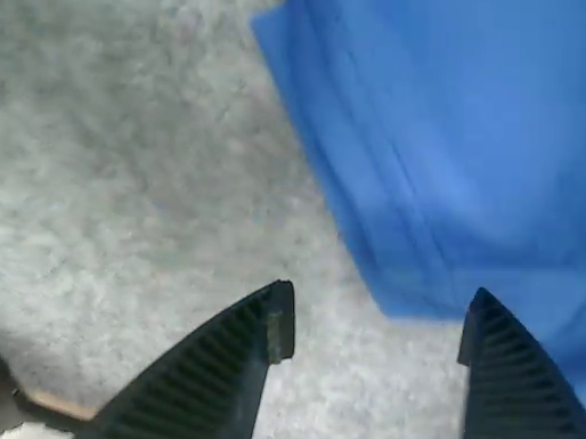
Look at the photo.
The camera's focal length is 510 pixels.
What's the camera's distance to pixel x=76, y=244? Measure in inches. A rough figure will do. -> 7 in.
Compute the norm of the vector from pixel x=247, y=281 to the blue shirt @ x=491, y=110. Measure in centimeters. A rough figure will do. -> 10 cm.
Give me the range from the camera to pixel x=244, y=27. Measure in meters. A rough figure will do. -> 0.14 m.
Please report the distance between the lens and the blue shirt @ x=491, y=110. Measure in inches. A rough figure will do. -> 5 in.
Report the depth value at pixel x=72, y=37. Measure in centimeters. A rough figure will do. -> 14 cm.
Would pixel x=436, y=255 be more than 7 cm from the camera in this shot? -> Yep.
